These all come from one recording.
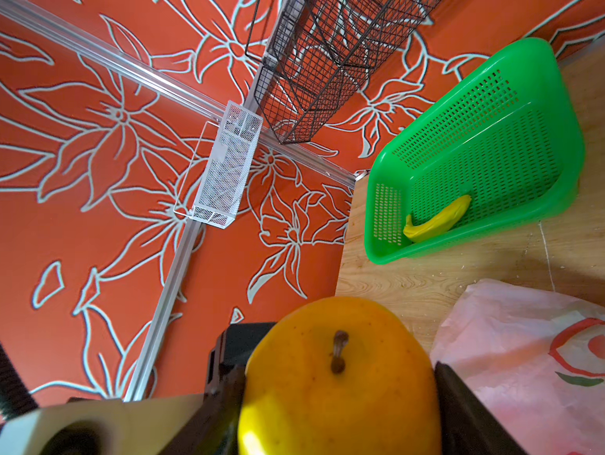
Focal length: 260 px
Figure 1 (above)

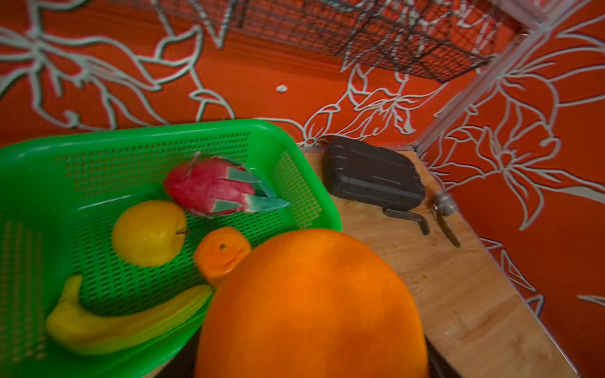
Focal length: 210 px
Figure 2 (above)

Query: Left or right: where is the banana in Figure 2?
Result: left
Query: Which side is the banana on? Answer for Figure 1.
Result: right
